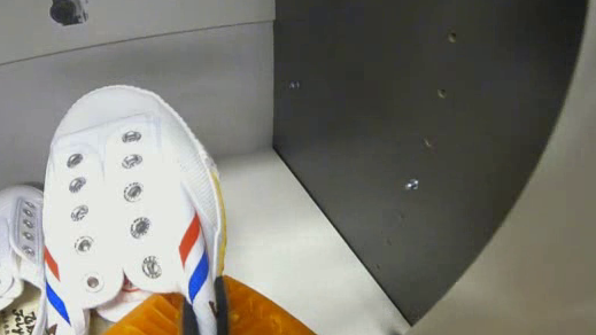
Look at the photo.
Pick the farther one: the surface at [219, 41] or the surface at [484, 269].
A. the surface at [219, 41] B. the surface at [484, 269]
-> A. the surface at [219, 41]
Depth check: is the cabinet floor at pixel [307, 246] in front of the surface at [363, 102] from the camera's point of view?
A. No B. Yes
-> A. No
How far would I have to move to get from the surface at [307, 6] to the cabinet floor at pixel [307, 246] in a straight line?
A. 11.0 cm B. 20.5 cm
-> B. 20.5 cm
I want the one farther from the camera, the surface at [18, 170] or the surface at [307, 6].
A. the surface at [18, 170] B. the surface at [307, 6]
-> A. the surface at [18, 170]
